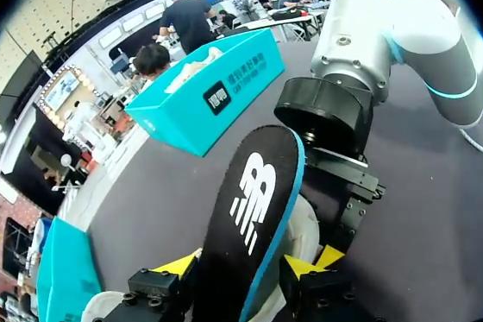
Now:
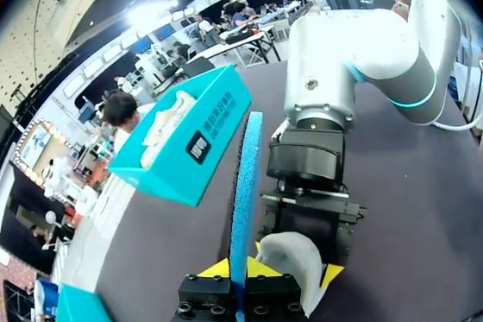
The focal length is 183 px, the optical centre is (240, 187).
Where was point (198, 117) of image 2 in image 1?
[223, 68]
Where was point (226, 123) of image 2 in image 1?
[252, 82]
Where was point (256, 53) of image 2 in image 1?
[301, 37]
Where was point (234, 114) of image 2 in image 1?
[262, 75]
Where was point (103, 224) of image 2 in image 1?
[114, 171]
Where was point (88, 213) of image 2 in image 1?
[104, 161]
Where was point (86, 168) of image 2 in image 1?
[110, 118]
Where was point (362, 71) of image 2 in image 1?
[401, 44]
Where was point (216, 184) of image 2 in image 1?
[229, 138]
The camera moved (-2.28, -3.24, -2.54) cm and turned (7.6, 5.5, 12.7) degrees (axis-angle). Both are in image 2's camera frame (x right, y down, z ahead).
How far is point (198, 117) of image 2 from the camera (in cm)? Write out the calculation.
Same point in image 1: (223, 68)
Lens distortion: too large to triangulate
Estimated depth: about 35.6 cm
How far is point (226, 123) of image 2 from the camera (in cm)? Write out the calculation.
Same point in image 1: (252, 82)
Lens distortion: too large to triangulate
Estimated depth: about 42.9 cm
